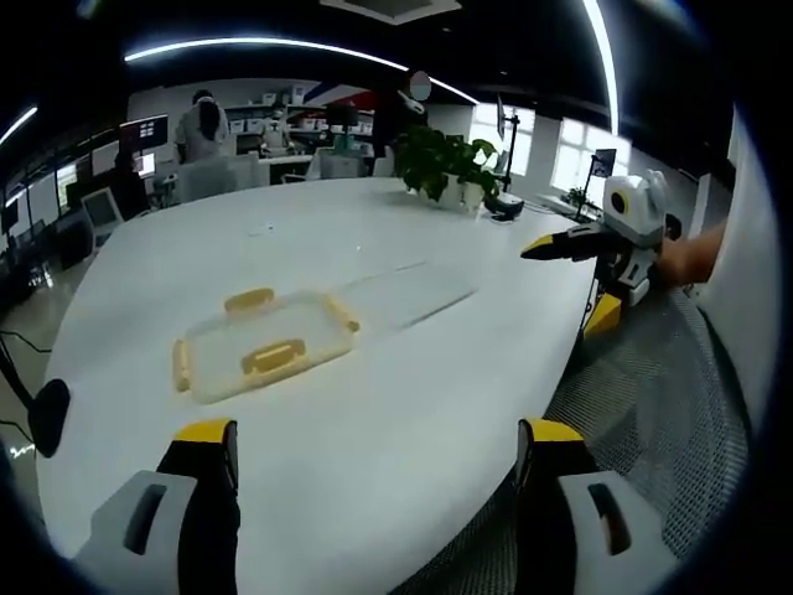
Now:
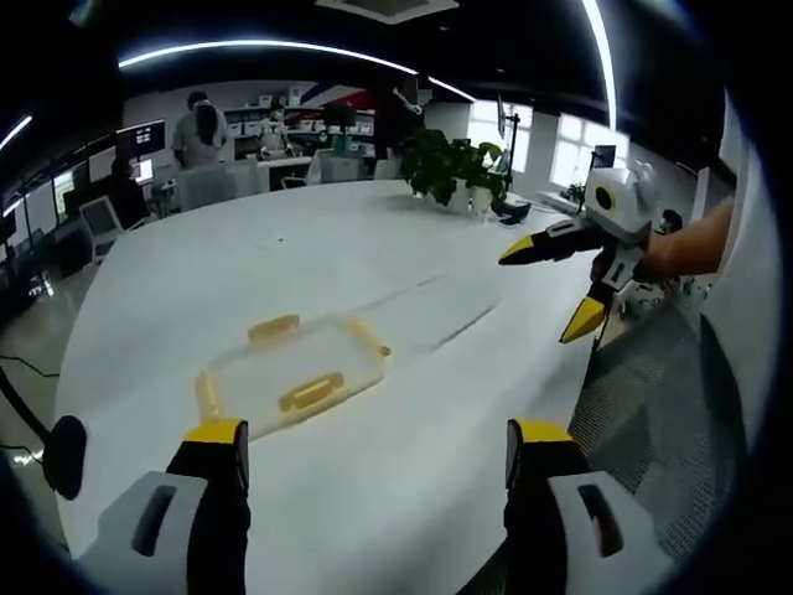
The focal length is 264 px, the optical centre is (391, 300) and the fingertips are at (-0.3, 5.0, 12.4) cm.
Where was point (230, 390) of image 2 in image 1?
[201, 354]
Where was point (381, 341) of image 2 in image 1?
[350, 317]
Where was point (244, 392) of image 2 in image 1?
[214, 356]
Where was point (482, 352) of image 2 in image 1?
[455, 333]
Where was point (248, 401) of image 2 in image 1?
[217, 365]
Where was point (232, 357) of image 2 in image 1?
[209, 328]
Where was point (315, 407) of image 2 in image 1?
[278, 372]
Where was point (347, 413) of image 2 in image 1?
[311, 380]
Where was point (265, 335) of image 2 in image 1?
[241, 307]
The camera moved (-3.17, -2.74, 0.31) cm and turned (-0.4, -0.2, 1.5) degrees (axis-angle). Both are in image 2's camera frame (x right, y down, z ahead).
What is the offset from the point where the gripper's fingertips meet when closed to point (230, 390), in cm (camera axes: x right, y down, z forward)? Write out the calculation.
Match in image 1: (201, 354)
Lens distortion: too large to triangulate
Estimated depth: about 21.3 cm
Right of the camera: about -15.9 cm
Down from the camera: about 8.8 cm
Offset = (right, down, depth) - fingertips = (-15.9, 8.8, 21.3) - (-0.3, 5.0, 12.4) = (-15.6, 3.8, 8.9) cm
Between the fingers? no
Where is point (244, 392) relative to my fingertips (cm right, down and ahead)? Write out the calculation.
Match in image 1: (214, 356)
Lens distortion: too large to triangulate
Estimated depth: about 21.5 cm
Right of the camera: about -14.2 cm
Down from the camera: about 8.8 cm
Offset = (right, down, depth) - fingertips = (-14.2, 8.8, 21.5) - (-0.3, 5.0, 12.4) = (-13.9, 3.8, 9.1) cm
Between the fingers? no
